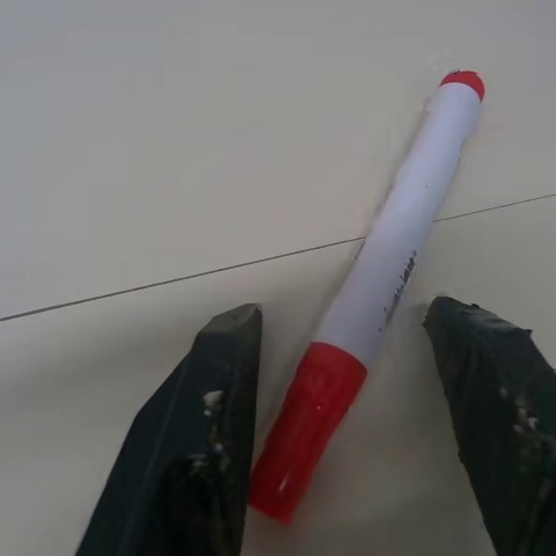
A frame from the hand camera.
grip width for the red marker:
1.3cm
